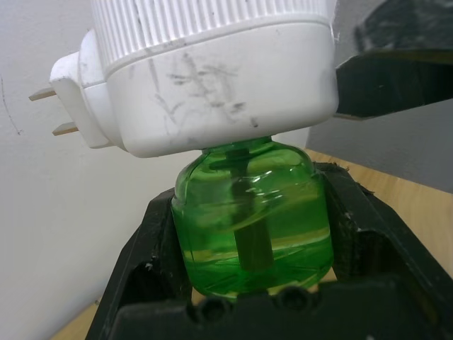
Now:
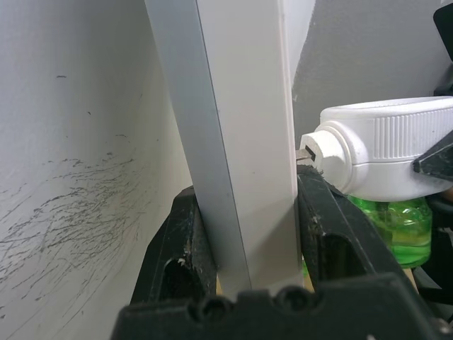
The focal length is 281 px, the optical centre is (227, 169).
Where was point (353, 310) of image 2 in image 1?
on the gripper
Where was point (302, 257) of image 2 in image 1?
on the gripper
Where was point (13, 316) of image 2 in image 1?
out of view
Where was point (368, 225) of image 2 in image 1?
on the gripper
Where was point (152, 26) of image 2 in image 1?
out of view
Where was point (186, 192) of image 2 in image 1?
on the gripper
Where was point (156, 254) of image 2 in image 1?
on the gripper
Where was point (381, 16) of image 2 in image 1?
out of view
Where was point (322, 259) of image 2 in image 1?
on the gripper
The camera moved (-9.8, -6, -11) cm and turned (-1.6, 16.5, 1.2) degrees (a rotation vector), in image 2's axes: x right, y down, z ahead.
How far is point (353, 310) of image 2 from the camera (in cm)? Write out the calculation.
Same point in image 1: it moves with the camera, so can't triangulate
Estimated depth ≈ 5.1 cm
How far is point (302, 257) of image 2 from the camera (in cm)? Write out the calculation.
Same point in image 1: it moves with the camera, so can't triangulate
Estimated depth ≈ 7.9 cm
